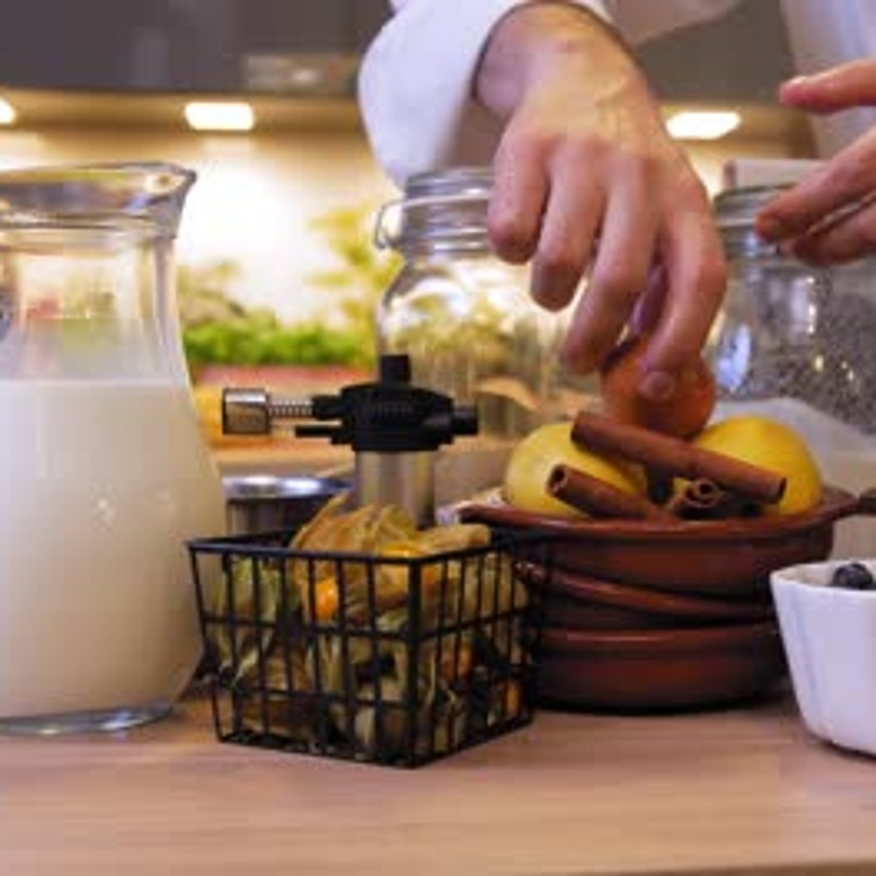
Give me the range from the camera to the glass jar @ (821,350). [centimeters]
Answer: 116.7
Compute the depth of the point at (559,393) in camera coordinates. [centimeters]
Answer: 118.3
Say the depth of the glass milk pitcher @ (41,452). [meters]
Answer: 0.909
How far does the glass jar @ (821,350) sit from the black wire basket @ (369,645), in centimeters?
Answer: 36.0
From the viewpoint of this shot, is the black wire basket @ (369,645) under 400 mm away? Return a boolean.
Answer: false
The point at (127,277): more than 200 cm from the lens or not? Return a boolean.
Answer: false
